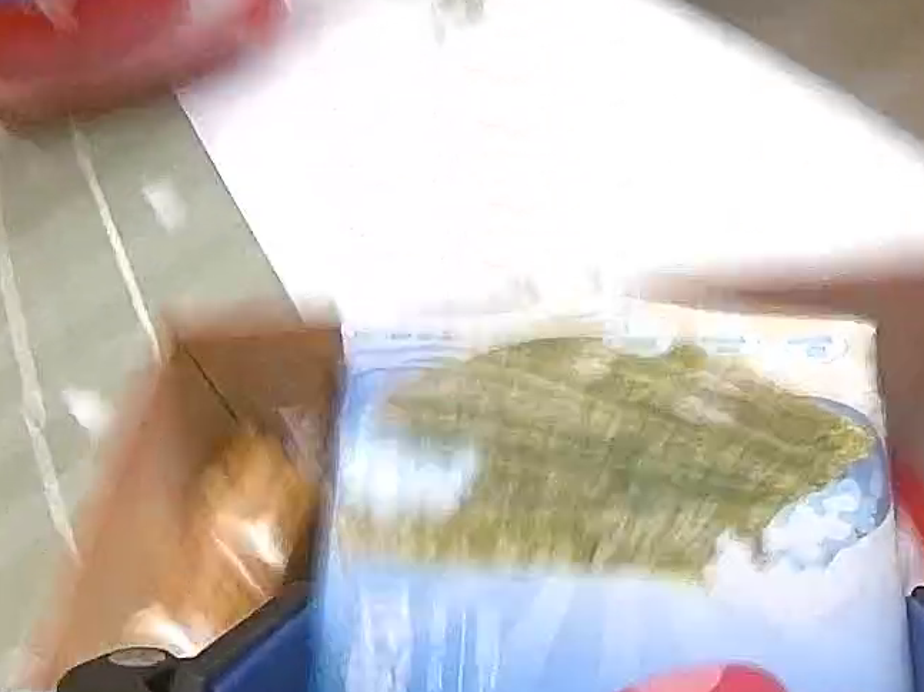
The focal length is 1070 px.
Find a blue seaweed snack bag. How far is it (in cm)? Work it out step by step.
Location: (614, 594)
Edges: (317, 604), (903, 622)
Size in the image = sqrt((903 - 317)^2 + (622 - 604)^2) = 586 px
Physical size ≈ 7.2 cm
Depth = focal length * physical size / size in the image = 1070 * 7.2 / 586 = 13.1 cm
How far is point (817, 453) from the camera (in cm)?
13.7
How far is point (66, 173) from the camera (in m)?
0.41
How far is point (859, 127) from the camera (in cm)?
31.3
